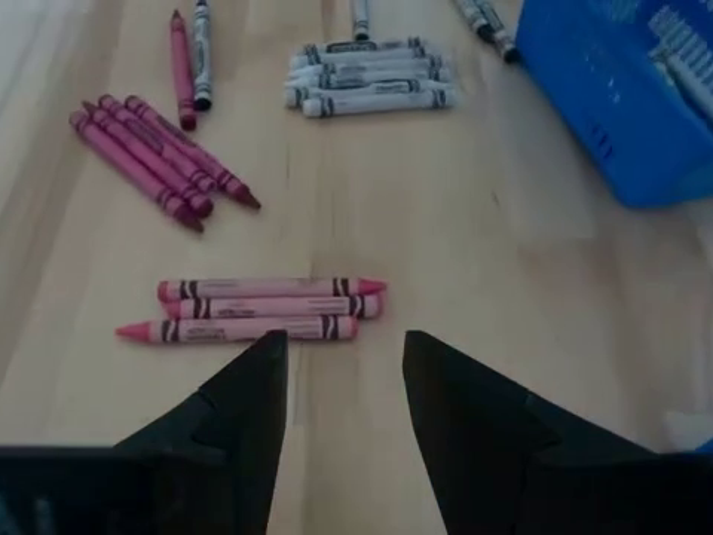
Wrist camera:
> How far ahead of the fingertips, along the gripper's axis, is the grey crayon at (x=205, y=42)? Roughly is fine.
It's 8 inches.
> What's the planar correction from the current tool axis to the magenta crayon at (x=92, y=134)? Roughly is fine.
4 inches to the left and 2 inches up, then it's aligned.
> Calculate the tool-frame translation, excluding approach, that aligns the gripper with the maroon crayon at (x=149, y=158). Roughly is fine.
Aligning the claw with the maroon crayon at (x=149, y=158) in the end effector's frame takes 3 inches to the left and 1 inch up.
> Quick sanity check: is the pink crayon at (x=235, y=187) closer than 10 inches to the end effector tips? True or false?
true
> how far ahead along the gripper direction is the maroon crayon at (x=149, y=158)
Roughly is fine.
5 inches more.
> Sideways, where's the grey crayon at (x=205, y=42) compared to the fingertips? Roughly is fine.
3 inches to the left to line up with the grey crayon at (x=205, y=42).
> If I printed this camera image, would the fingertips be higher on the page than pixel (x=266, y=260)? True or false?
False.
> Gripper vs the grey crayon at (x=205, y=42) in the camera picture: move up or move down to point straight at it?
Go up to aim at the grey crayon at (x=205, y=42).
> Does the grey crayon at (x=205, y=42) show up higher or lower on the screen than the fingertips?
The grey crayon at (x=205, y=42) is higher in the photo.
